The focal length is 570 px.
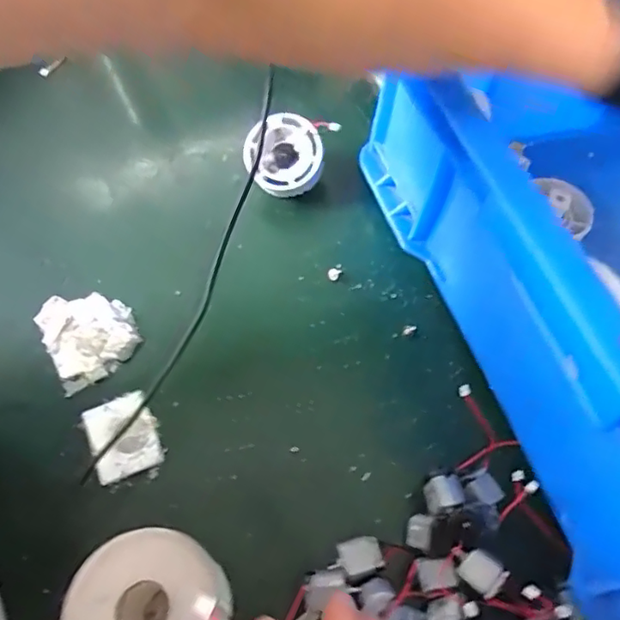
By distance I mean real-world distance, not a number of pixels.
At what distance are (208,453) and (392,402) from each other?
0.378ft

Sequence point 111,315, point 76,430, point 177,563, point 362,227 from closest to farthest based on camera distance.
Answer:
point 177,563
point 76,430
point 111,315
point 362,227

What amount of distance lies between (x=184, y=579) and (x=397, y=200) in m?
0.266

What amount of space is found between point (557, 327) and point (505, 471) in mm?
119

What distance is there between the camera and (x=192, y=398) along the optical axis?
344 millimetres

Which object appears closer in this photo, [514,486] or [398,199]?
[514,486]

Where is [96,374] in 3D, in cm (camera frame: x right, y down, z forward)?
(-13.1, 4.0, 34.8)

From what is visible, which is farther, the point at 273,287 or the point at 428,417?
the point at 273,287

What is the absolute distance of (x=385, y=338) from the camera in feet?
1.215

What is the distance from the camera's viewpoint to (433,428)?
340 mm

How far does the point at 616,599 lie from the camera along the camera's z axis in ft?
0.855

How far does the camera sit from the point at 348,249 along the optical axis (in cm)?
40.0

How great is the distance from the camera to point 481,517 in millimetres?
287

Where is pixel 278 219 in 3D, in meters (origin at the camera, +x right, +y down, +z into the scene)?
(-0.023, -0.067, 0.420)

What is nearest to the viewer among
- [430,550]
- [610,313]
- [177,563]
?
[610,313]

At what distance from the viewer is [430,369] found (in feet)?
1.179

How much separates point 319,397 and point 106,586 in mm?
159

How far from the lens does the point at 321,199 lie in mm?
425

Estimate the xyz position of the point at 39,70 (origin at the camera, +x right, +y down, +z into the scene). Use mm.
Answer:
(-225, -199, 471)

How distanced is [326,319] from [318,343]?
18mm

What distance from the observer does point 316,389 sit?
0.355 m

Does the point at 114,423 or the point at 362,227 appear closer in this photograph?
the point at 114,423
